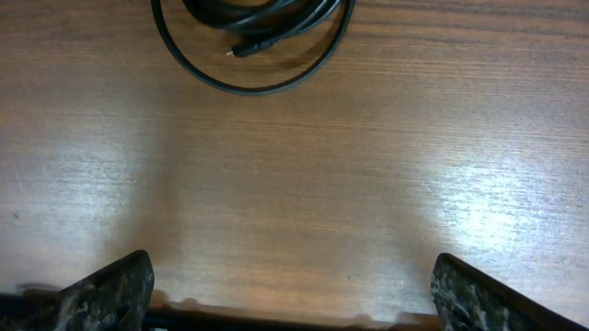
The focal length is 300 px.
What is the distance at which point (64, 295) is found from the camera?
64 millimetres

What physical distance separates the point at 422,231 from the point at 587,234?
138 mm

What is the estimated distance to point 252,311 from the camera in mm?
355

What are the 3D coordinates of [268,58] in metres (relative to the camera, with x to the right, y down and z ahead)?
(-0.018, -0.079, 0.224)

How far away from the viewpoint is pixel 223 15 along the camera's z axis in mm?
207

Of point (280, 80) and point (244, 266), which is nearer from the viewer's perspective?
point (280, 80)

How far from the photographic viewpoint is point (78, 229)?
326mm

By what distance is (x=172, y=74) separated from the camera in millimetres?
237

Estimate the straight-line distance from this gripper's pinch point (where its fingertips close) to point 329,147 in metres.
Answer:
0.17

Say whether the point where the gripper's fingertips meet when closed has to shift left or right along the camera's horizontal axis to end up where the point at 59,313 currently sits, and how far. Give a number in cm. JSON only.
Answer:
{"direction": "left", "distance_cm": 4.7}

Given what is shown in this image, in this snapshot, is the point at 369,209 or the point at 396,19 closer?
the point at 396,19

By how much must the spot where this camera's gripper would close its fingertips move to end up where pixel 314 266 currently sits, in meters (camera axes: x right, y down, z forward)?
(0.024, 0.071, 0.216)

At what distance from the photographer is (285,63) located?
0.22 m

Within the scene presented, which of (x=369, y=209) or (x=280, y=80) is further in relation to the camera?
(x=369, y=209)

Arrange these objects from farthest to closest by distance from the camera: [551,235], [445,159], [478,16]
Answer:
[551,235] > [445,159] > [478,16]

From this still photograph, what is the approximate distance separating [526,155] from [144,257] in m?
0.27

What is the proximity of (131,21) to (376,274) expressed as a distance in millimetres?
315

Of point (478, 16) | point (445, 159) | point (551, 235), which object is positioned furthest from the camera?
point (551, 235)

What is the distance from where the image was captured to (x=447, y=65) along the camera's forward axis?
0.21 metres

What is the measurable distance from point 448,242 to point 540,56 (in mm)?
167

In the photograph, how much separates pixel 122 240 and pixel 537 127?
15.77 inches

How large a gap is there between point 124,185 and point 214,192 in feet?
0.30

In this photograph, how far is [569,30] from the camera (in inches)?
7.67

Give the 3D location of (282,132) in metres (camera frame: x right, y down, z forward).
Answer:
(-0.008, -0.026, 0.249)

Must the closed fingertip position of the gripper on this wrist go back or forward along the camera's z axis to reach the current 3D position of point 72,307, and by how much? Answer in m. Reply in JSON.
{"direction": "back", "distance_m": 0.032}

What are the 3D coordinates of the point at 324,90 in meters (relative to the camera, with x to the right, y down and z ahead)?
(0.025, -0.057, 0.229)

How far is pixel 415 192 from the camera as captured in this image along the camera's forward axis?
0.851 feet
